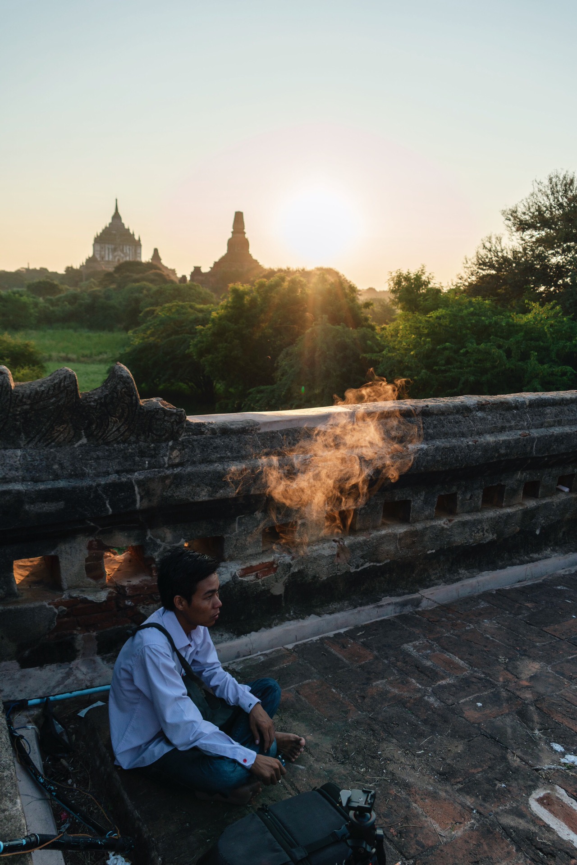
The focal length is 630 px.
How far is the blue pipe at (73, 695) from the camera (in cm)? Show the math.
Opposite edges: (27, 703), (110, 687)
Physical span ~ 33.8 cm
Span in pixels = sqrt((110 - 27)**2 + (703 - 687)**2) = 85 px
Depth = focal length * physical span / span in pixels = 630 * 33.8 / 85 = 250.5 cm
